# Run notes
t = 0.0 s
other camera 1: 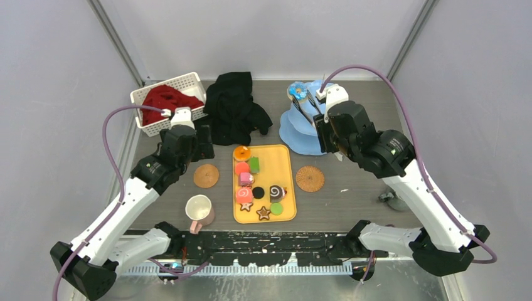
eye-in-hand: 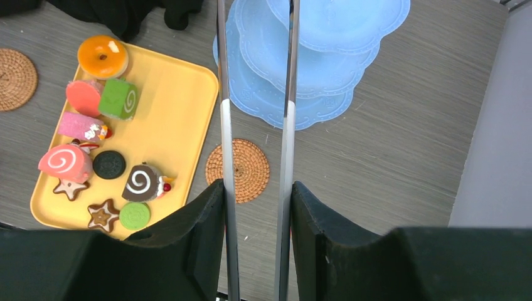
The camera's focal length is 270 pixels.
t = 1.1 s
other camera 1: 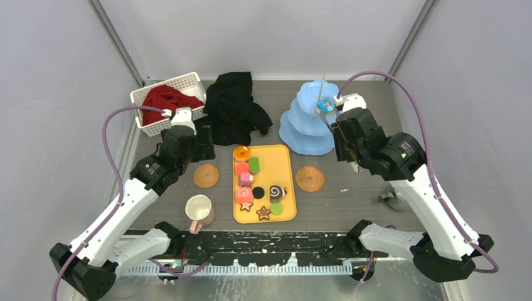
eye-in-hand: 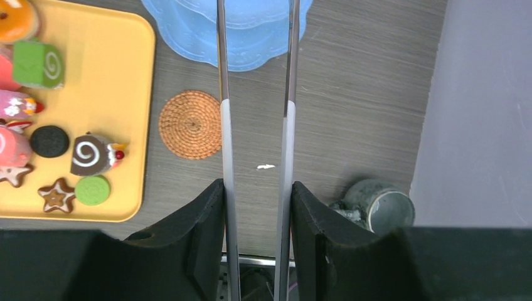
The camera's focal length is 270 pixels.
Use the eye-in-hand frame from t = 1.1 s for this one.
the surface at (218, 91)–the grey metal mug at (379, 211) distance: 12.7 inches.
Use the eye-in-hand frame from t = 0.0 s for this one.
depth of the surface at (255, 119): 18.5 inches.
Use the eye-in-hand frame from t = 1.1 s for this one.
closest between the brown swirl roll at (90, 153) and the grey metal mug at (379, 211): The brown swirl roll.
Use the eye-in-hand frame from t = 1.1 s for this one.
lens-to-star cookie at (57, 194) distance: 14.9 inches.
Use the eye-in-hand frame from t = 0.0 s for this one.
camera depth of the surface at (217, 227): 4.3 inches.
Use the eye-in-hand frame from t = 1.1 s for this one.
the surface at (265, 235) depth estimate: 18.1 inches.
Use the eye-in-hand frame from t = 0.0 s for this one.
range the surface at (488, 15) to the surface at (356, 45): 18.7 inches.
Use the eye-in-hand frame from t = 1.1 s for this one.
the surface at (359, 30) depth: 18.3 inches.
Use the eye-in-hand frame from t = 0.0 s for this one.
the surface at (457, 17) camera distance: 21.1 inches.
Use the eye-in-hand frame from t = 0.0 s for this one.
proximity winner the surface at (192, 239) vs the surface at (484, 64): The surface at (192, 239).
